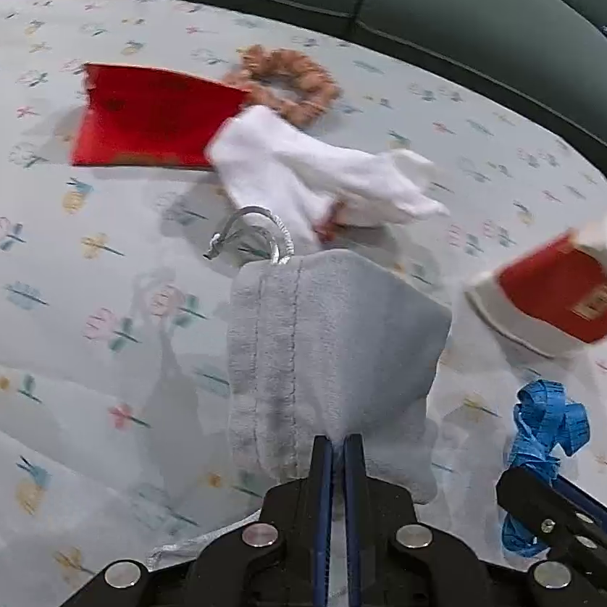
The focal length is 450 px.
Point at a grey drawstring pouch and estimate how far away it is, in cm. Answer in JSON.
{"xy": [334, 347], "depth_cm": 12.3}
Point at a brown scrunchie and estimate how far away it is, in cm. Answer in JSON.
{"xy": [298, 69], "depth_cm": 24.5}
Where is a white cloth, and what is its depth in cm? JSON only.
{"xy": [273, 167], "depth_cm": 18.4}
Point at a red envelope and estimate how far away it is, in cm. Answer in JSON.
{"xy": [145, 114], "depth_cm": 19.8}
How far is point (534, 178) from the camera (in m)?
0.303
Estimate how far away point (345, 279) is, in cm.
12.5
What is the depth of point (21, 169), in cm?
17.7
